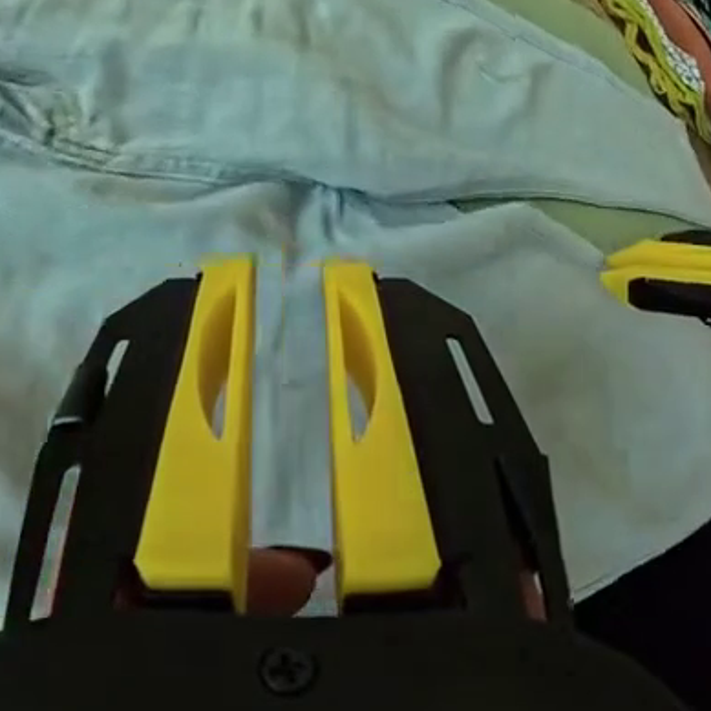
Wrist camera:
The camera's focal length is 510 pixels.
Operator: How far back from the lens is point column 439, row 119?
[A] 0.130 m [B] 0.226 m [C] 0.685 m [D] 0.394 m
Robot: D
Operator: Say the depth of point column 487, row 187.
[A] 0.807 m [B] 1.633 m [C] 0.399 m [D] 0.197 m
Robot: C
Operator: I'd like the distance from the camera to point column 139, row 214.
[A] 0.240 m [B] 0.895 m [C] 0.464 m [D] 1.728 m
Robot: A
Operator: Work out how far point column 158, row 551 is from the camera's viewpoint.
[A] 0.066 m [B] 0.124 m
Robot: A
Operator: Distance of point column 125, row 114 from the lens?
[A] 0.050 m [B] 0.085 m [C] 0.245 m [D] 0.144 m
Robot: C
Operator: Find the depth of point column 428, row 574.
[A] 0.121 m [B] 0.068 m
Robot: B
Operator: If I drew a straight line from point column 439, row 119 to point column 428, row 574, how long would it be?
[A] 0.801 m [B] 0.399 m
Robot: B
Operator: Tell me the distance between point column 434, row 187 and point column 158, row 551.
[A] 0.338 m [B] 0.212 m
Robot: A
